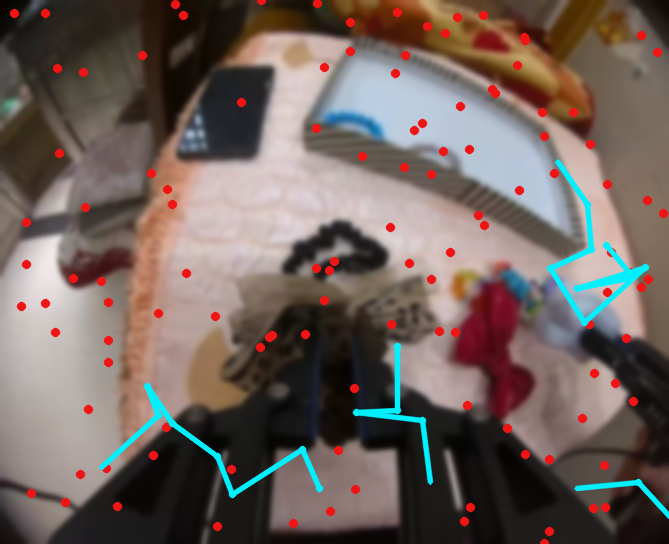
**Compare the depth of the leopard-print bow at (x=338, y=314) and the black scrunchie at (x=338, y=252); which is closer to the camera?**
leopard-print bow

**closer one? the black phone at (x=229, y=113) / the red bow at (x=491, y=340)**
red bow

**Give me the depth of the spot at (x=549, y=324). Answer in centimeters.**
15.3

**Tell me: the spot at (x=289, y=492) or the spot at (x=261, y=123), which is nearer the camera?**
spot at (x=289, y=492)

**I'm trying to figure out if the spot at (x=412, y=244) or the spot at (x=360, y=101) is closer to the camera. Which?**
spot at (x=412, y=244)

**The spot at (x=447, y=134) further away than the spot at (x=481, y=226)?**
Yes

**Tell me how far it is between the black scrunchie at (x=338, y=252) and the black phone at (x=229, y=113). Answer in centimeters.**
17.3

